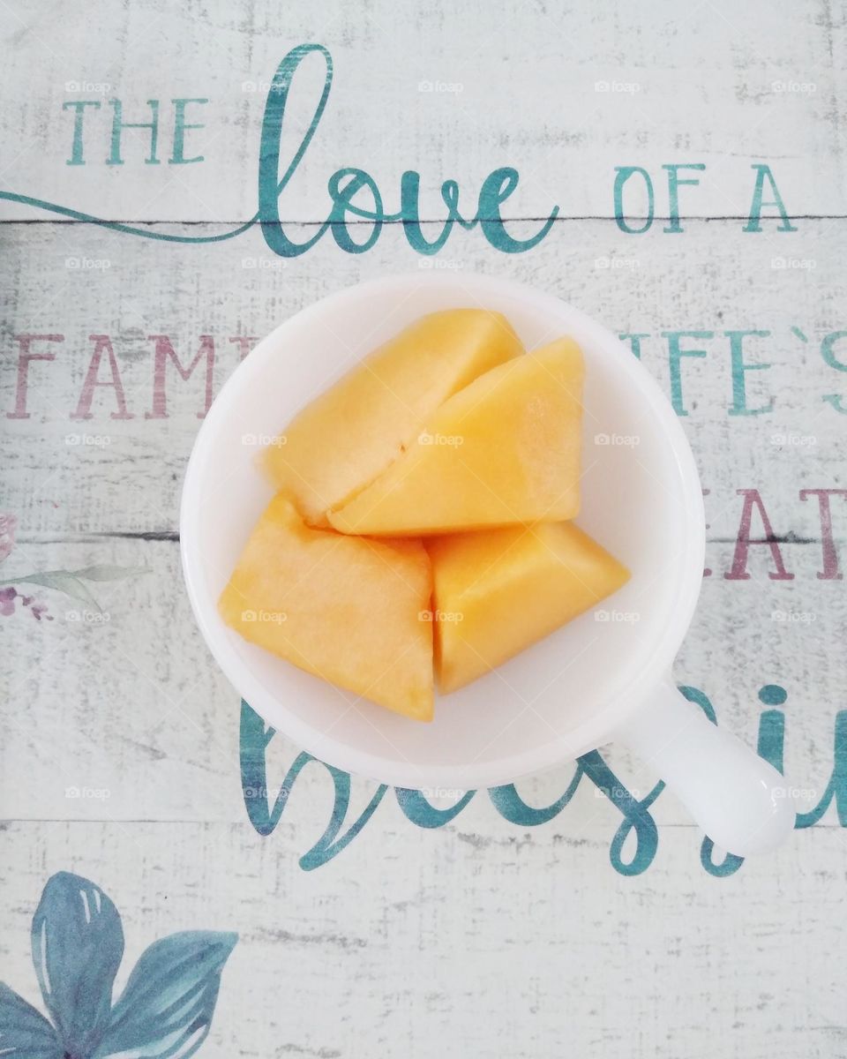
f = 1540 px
From the image, the width of the mug handle is estimated at 0.020m.
Tip to tip, the white ceramic mug measures about 0.176m.
Side to side, the width of the white ceramic mug is about 0.122m.
In reality, the cantaloupe chunk at x=486, y=455 is 0.034m wide.
The mug rim is approximately 0.125m in width.
Measured end to end, the mug handle is approximately 0.046m.
Taking its longest dimension, the triangular melon wedge at x=383, y=407 measures about 0.067m.
